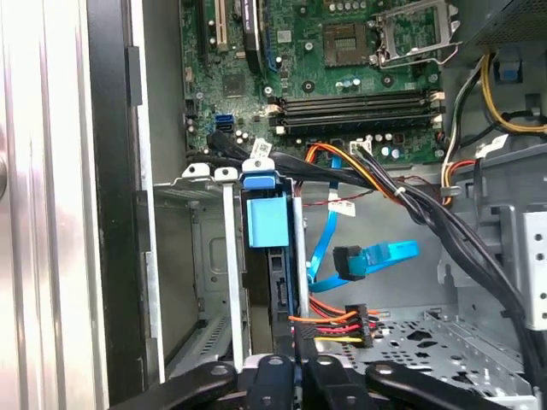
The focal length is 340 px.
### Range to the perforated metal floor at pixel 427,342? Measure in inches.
The depth is 10.6 inches.

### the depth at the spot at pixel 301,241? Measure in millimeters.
193 millimeters or so.

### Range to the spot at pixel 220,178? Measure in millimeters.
About 183 millimeters from the camera.

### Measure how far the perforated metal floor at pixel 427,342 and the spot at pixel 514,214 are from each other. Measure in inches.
They're about 4.6 inches apart.

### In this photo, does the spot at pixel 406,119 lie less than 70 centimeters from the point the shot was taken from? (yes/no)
Yes

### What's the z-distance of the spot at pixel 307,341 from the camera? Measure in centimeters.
Somewhere near 14.5 centimeters.

